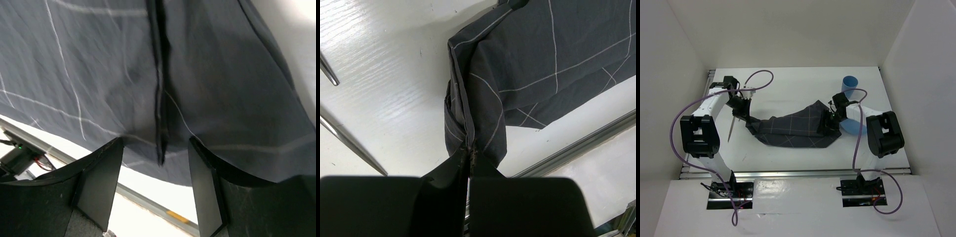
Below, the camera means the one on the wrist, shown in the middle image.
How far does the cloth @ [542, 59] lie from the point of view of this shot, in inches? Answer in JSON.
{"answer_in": 7.4}
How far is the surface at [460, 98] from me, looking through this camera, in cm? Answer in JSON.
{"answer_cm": 15.2}
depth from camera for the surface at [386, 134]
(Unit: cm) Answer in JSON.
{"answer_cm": 22.5}
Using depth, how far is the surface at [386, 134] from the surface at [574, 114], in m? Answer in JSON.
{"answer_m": 0.285}
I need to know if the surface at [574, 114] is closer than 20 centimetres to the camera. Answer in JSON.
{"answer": false}
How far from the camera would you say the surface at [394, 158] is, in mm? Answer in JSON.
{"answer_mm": 249}
